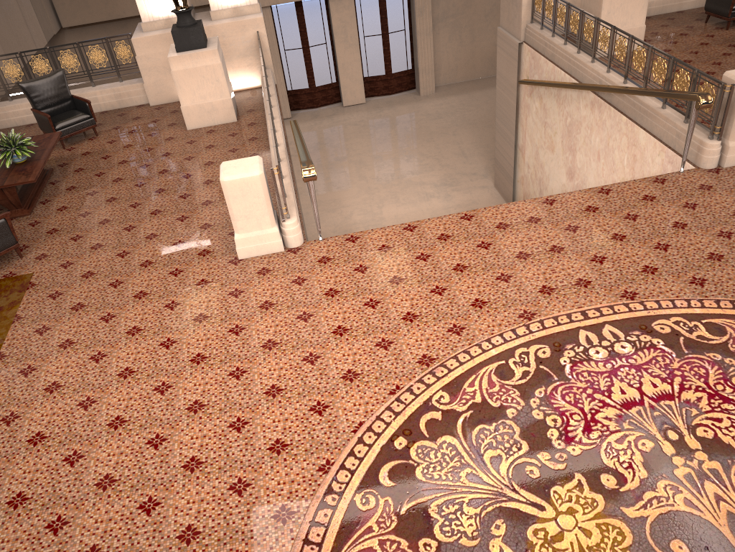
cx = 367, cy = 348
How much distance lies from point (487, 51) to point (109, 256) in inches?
563

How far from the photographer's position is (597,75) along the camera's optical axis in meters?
8.04

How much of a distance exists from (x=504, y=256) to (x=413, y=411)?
1.97m

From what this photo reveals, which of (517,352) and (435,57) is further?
(435,57)

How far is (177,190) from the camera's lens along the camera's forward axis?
7360 millimetres

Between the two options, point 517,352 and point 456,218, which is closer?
point 517,352

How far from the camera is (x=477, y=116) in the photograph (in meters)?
15.6

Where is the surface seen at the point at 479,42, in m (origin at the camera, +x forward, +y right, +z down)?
(17.07, 3.03, -8.26)

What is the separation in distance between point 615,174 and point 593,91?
116 cm

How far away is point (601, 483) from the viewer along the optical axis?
369cm

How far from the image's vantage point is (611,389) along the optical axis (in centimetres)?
424

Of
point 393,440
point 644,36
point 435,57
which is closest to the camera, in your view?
point 393,440

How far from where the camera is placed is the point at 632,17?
8872mm

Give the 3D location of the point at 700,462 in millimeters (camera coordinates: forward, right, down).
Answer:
(3718, 1956, 668)

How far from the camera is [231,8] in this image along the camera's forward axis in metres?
9.37

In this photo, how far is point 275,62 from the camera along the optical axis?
1600 centimetres

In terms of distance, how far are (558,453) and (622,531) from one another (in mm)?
607

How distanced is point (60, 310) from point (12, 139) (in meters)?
2.80

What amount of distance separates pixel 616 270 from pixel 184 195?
4.74 meters

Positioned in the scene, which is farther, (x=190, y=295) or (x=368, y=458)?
(x=190, y=295)

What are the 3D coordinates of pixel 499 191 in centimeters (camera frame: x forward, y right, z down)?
(1250, 262, -310)

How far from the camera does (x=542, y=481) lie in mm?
3743

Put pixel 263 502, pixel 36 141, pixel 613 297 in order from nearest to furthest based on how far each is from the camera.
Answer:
pixel 263 502, pixel 613 297, pixel 36 141
